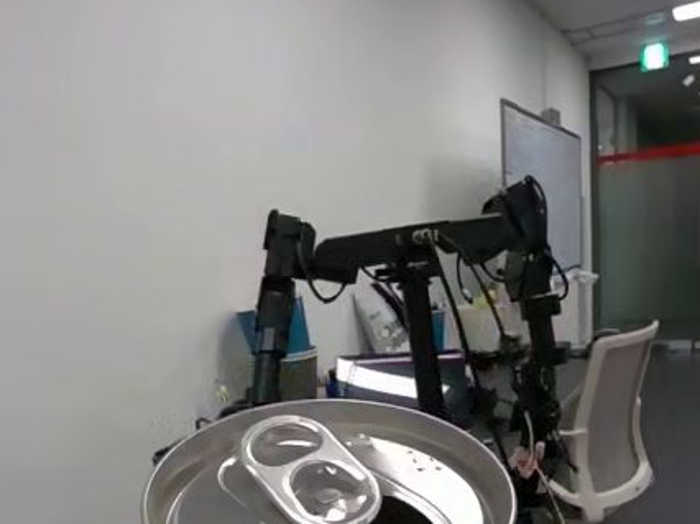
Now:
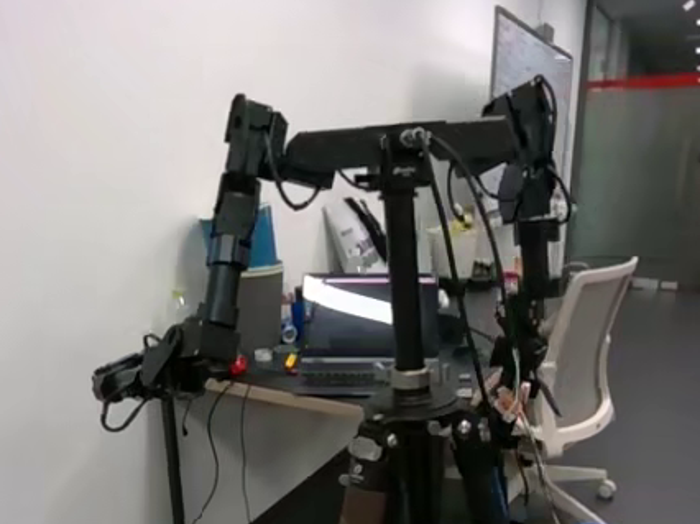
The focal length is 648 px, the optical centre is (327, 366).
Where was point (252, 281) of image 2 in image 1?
[290, 366]
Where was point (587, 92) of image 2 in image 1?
[599, 166]
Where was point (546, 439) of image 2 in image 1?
[585, 505]
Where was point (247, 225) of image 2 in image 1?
[285, 319]
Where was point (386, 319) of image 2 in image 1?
[412, 394]
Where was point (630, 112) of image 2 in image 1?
[643, 182]
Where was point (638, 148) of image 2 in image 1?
[655, 215]
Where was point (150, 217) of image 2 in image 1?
[192, 313]
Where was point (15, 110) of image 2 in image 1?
[74, 228]
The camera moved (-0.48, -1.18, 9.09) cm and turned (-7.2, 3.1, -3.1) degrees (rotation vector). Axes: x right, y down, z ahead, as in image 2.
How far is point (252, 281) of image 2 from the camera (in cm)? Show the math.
Same point in image 1: (290, 366)
Lens distortion: small
Corrected for the turn = (290, 366) rotated by (7.2, -3.1, 3.1) degrees = (256, 281)
Shift in x = 256 − 252 = 4 px, too small to triangulate
Depth by eye ≈ 170.1 cm
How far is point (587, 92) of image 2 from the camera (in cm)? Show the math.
Same point in image 1: (599, 166)
Lens distortion: small
Corrected for the turn = (599, 166) rotated by (7.2, -3.1, 3.1) degrees = (583, 93)
Shift in x = 583 − 587 = -4 px, too small to triangulate
Depth by eye ≈ 618.4 cm
